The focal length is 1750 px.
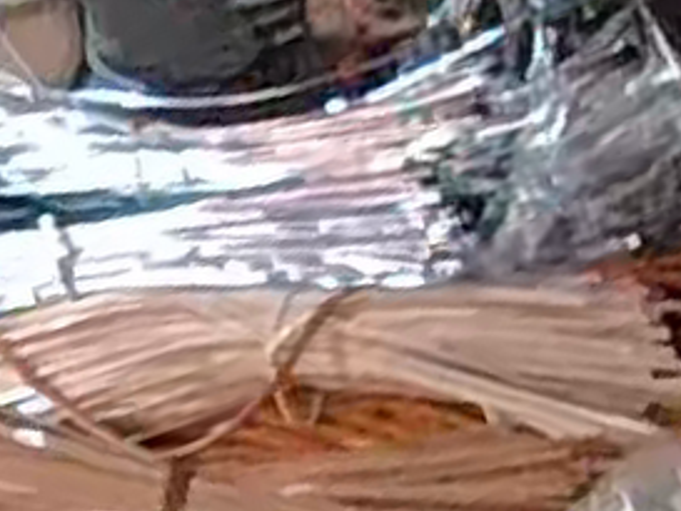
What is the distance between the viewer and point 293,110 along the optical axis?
1352 millimetres

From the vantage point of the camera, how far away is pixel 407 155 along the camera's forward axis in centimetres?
121.7

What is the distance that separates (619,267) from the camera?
3.935 ft

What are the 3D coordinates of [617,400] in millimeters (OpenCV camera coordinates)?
(165, 86, 1059)

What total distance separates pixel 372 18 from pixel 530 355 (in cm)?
43.1

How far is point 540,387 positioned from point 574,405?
0.02 m

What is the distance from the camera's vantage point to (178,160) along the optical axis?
1.31m

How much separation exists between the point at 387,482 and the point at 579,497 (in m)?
0.11

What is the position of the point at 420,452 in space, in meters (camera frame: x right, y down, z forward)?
(0.047, 0.117, 1.041)

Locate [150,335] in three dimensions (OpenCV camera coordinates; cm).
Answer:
(-11.8, 5.0, 108.8)

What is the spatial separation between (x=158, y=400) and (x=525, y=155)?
29.5 centimetres

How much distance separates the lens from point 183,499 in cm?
101.3

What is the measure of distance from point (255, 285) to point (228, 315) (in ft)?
0.10

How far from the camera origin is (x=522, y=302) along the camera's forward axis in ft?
3.57

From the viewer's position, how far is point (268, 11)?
1385 mm

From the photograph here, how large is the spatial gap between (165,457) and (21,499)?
0.302 ft

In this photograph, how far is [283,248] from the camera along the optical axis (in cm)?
111.8

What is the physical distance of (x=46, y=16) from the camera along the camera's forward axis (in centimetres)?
146.2
